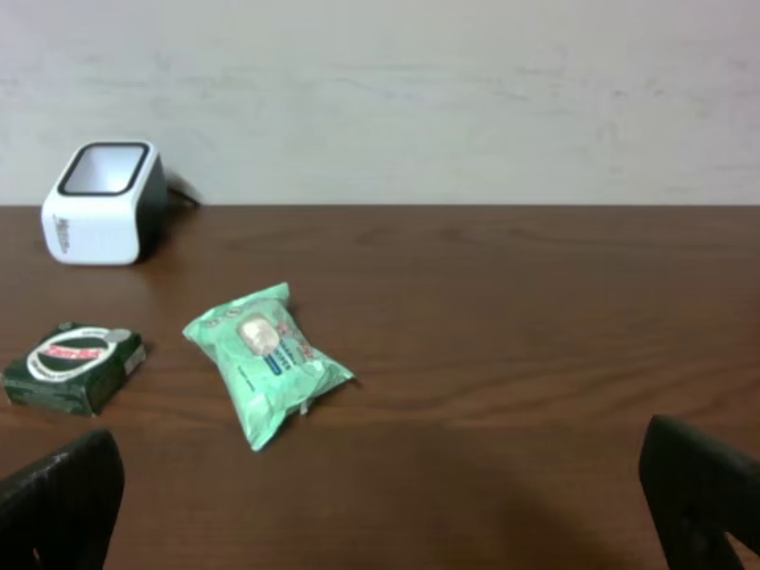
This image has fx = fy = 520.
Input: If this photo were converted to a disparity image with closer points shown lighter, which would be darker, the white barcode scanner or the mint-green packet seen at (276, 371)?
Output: The white barcode scanner
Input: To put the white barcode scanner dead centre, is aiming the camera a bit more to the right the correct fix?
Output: No
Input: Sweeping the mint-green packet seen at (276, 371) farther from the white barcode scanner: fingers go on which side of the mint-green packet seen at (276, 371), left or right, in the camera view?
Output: Left
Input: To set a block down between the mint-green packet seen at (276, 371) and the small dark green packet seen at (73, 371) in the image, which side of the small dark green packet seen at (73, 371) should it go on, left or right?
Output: Right
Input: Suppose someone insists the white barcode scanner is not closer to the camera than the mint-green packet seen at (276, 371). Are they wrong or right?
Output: Right
